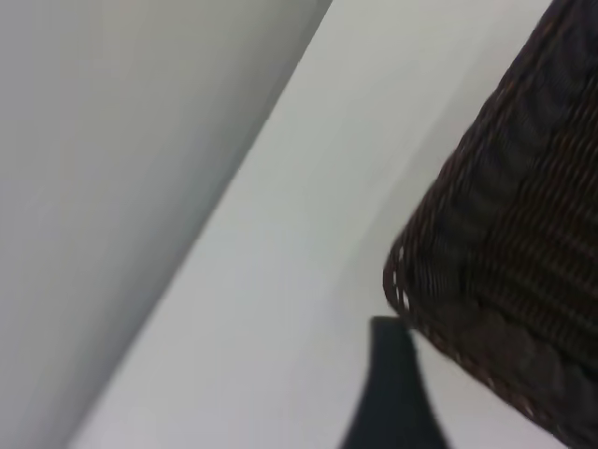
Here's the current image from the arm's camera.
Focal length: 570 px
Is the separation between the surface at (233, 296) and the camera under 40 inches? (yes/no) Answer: Yes
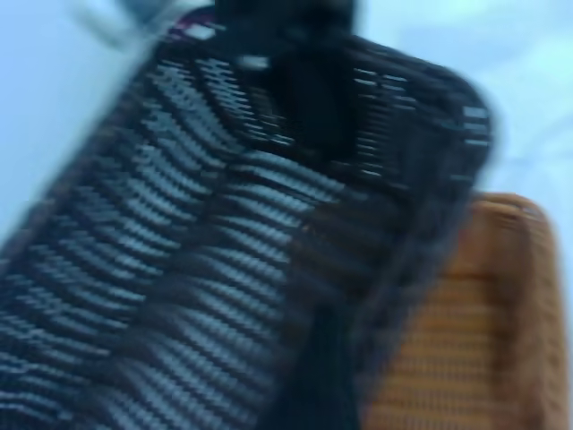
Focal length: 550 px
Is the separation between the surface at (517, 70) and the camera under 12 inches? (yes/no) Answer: No
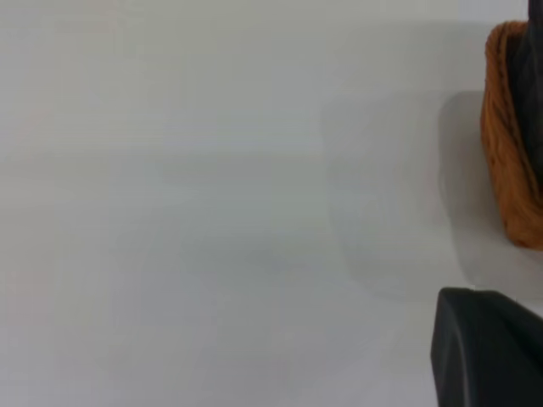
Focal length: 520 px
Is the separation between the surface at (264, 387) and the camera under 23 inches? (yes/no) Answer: Yes
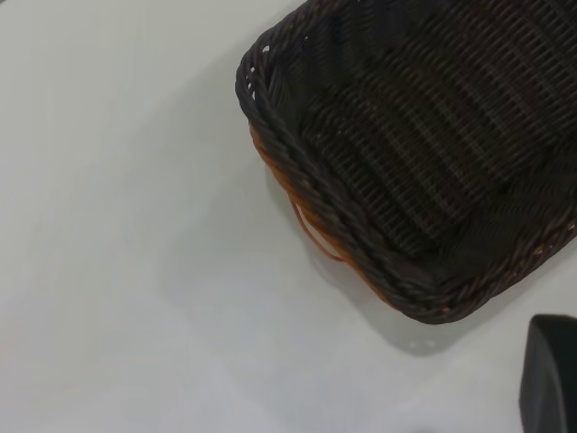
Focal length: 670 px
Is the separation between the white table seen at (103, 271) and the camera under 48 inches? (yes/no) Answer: Yes
